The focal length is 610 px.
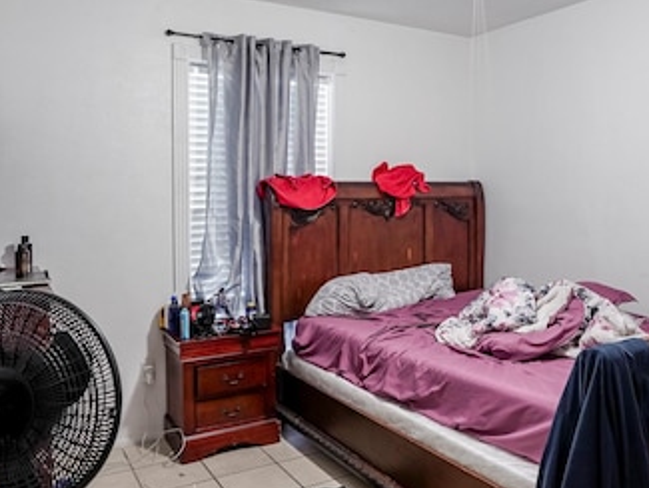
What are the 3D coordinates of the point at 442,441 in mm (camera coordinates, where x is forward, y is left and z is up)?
(2427, -477, -778)

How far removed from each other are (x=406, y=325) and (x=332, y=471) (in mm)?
836

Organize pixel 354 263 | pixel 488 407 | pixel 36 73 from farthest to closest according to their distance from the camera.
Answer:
pixel 354 263 > pixel 36 73 > pixel 488 407

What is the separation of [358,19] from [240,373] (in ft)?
8.15

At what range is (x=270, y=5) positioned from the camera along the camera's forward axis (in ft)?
12.9

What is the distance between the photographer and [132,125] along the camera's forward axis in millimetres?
3625

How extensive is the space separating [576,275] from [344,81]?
202 centimetres

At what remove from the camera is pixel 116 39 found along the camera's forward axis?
3.56 metres

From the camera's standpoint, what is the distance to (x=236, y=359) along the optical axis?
11.4 ft

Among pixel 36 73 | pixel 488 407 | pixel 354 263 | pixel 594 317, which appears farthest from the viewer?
pixel 354 263

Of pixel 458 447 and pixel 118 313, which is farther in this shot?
pixel 118 313

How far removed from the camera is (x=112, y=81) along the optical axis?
356cm

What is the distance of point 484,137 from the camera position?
15.0ft

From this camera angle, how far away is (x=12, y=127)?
3369mm

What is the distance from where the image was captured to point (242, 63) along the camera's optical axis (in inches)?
148

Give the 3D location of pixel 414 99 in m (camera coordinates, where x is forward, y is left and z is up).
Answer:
(4.45, -0.68, 1.08)

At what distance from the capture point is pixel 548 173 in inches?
157

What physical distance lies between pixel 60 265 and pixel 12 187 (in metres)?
0.47

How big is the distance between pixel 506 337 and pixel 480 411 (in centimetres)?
59

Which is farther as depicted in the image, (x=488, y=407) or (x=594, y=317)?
(x=594, y=317)

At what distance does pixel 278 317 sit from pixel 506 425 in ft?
6.18

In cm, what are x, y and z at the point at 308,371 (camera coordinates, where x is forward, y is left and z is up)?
(349, 7, -70)

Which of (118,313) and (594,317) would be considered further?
(118,313)
